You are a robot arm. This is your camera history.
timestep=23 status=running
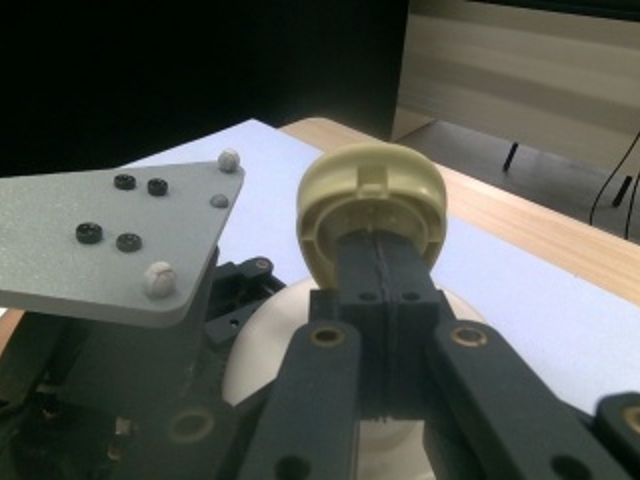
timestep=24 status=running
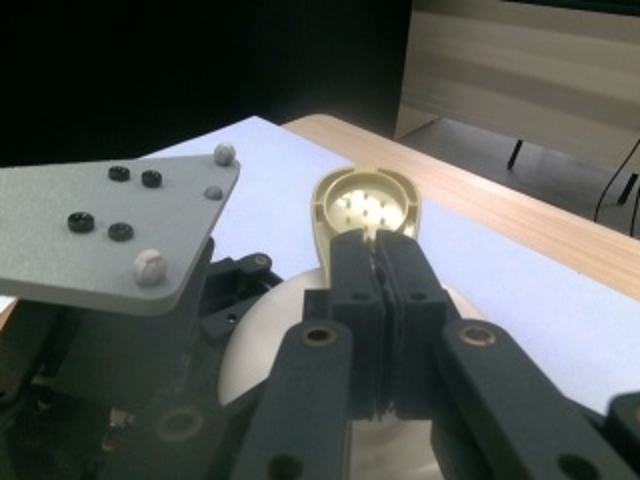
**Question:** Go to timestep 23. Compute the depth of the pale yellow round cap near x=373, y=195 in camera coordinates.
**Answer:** approx. 9.6 centimetres

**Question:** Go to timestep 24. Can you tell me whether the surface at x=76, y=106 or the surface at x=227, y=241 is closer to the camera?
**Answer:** the surface at x=227, y=241

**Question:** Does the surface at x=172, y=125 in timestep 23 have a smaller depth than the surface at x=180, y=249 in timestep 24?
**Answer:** nope

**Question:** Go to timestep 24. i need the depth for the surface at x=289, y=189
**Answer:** approx. 39.9 centimetres

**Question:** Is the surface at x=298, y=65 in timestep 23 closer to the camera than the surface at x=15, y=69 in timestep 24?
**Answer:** nope

